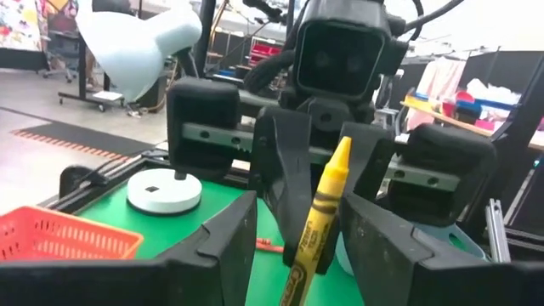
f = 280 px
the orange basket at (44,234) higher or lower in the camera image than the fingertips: Lower
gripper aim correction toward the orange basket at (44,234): 280 millimeters to the left / 140 millimeters down
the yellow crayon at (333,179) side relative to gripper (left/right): Right
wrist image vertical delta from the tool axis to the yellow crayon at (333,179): 14 millimeters up
